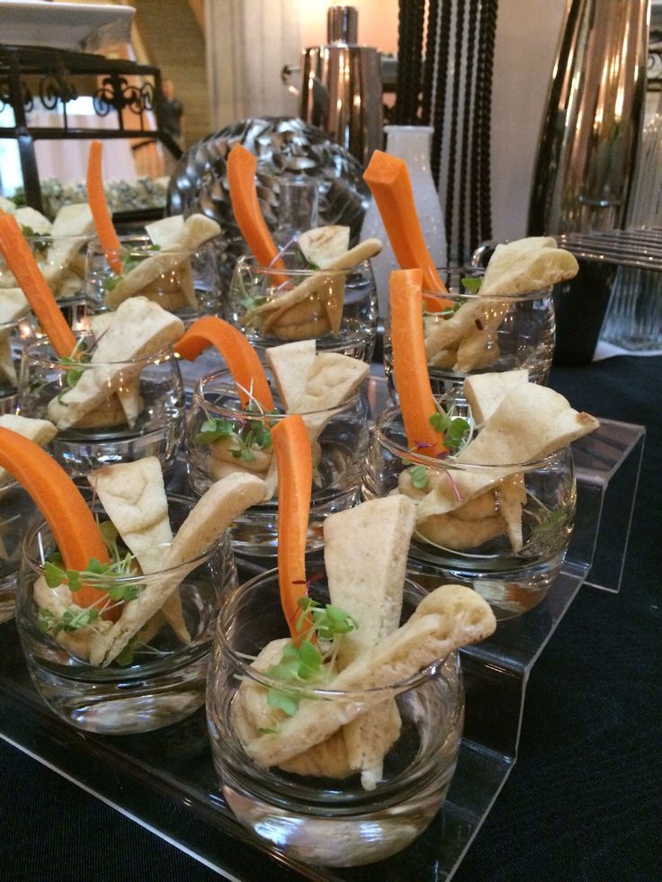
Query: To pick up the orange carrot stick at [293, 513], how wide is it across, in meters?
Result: 0.009 meters
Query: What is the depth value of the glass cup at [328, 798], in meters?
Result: The glass cup at [328, 798] sits about 0.325 meters away.
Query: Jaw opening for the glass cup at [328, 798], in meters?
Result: It's about 0.077 meters across.
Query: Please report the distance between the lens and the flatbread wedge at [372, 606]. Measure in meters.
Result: The flatbread wedge at [372, 606] sits about 0.340 meters away.
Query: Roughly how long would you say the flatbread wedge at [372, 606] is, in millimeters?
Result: It measures roughly 82 millimeters.
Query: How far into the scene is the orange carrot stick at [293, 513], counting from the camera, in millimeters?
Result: It's about 357 millimeters away.
